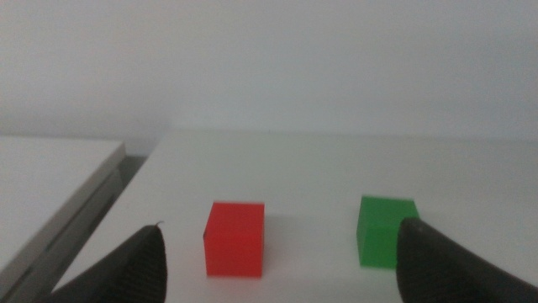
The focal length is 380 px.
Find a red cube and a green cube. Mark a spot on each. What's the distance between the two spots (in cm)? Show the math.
Red cube: pixel (234, 240), depth: about 34.6 cm
Green cube: pixel (386, 231), depth: about 36.5 cm
Gap across the image: about 14.4 cm
Depth gap = 36.5 - 34.6 = 1.9 cm
Distance = sqrt(gap across the image^2 + depth gap^2) = sqrt(14.4^2 + 1.9^2) = 14.5 cm
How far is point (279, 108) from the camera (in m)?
0.65
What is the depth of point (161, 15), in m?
0.59
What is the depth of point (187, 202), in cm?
48.1
